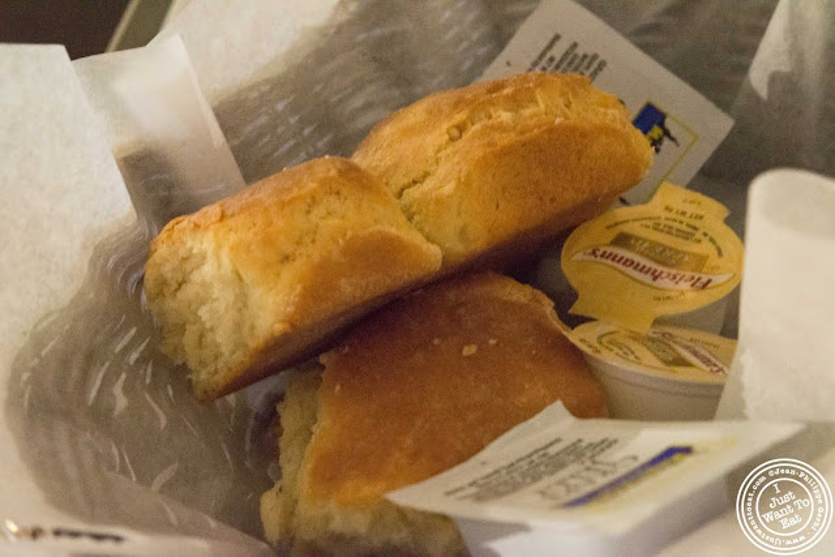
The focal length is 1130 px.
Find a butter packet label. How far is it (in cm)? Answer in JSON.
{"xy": [590, 472], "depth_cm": 19.1}
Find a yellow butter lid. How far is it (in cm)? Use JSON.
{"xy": [652, 258], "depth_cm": 26.7}
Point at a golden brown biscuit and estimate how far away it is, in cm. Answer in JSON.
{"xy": [506, 162], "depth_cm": 24.0}
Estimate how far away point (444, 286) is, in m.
0.262
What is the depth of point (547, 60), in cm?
32.2
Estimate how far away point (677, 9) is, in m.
0.320
